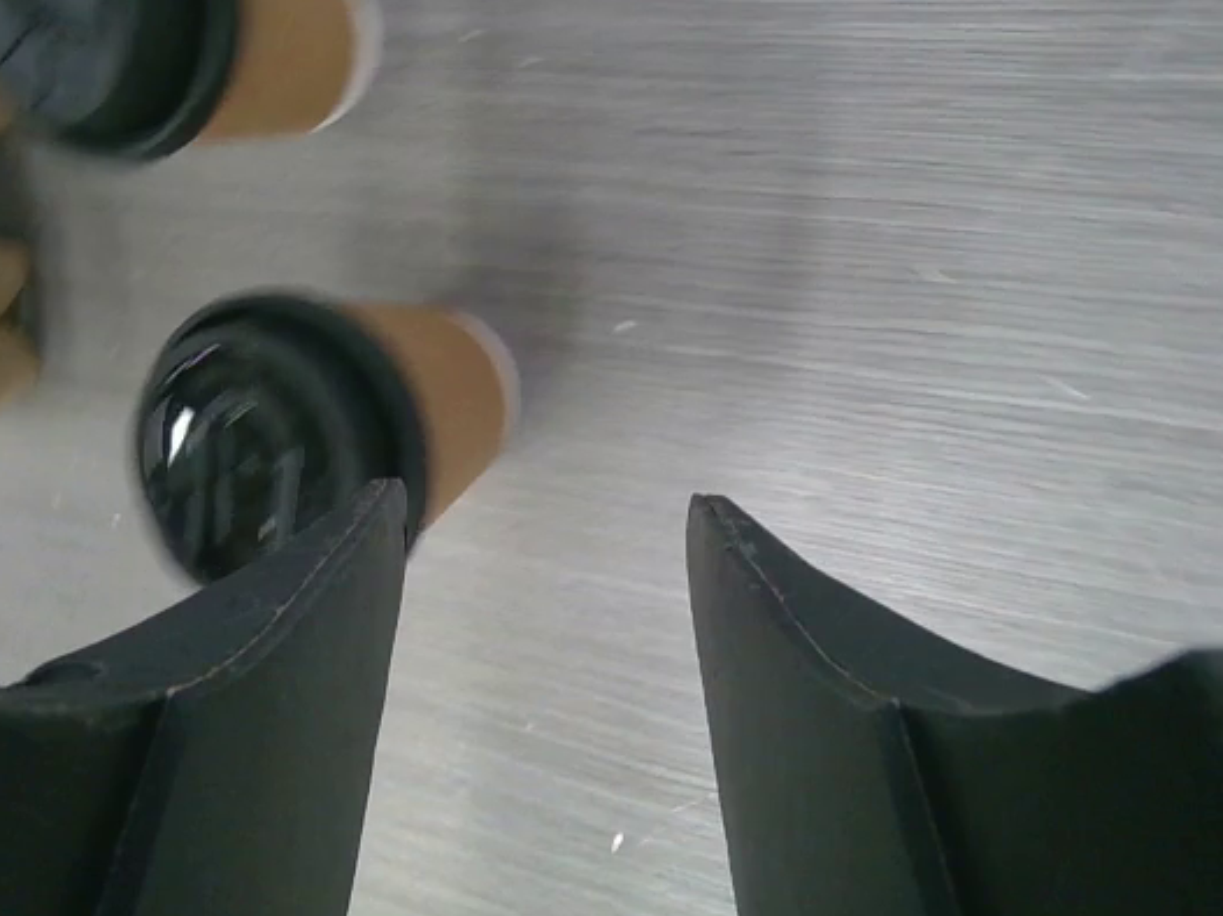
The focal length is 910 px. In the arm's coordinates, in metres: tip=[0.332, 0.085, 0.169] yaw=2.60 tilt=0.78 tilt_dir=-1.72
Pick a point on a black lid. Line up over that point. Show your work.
Black lid: pixel (98, 1)
Where the gripper would land: (722, 381)
Gap right in the picture ≈ -0.139 m
Gap up in the picture ≈ 0.102 m
Picture right, in the arm's axes = (cos(yaw), sin(yaw)) = (cos(2.60), sin(2.60)) = (-0.857, 0.516)
Picture up, in the arm's axes = (-sin(yaw), cos(yaw)) = (-0.516, -0.857)
Move = gap right × picture right + gap up × picture up = -0.139 × (-0.857, 0.516) + 0.102 × (-0.516, -0.857) = (0.066, -0.159) m
Goal = tip + move = (0.332, 0.085) + (0.066, -0.159) = (0.398, -0.074) m
Distance to move = √(0.066² + (-0.159)²) = 0.172 m
Lined up already (within 0.02 m)? 0.172 ≥ 0.02, so no
